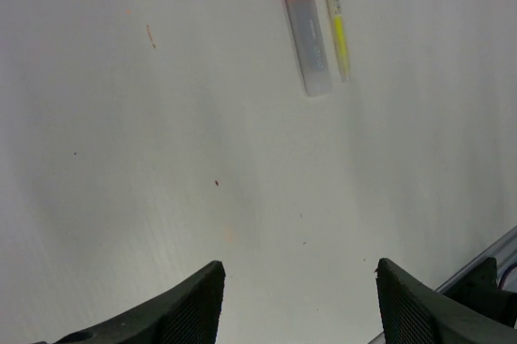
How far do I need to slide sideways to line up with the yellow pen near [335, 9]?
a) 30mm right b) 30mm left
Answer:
a
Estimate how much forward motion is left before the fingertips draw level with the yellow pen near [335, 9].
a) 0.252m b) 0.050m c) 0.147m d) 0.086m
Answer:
a
